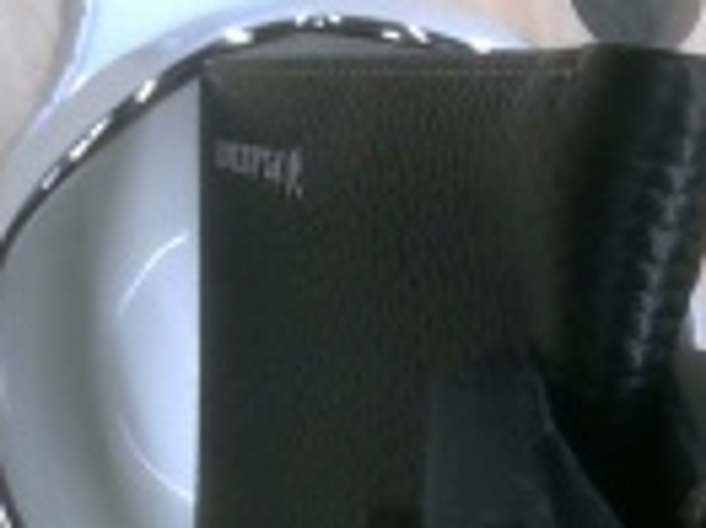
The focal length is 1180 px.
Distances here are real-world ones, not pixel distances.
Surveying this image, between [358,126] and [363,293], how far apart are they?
21mm

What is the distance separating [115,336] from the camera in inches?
10.21

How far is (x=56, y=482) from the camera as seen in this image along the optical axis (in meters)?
0.25

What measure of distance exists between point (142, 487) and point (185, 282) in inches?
1.83

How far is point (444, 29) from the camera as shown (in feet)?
0.62

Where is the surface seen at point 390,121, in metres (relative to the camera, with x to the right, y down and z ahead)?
(0.005, -0.016, 0.137)

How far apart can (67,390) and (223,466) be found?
7.6 cm

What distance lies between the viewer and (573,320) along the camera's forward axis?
95mm

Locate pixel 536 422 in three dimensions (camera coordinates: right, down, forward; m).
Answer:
(0.015, 0.013, 0.092)

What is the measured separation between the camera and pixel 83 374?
255mm

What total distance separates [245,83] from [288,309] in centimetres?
3.5

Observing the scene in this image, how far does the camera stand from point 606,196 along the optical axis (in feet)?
0.30

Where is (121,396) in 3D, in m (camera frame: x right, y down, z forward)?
(-0.050, 0.029, 0.261)

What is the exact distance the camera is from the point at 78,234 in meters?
0.25

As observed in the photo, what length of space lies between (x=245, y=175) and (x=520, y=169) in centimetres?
8.2

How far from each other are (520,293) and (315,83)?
66 mm

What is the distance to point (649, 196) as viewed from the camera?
0.301 feet

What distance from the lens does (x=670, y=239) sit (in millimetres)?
93
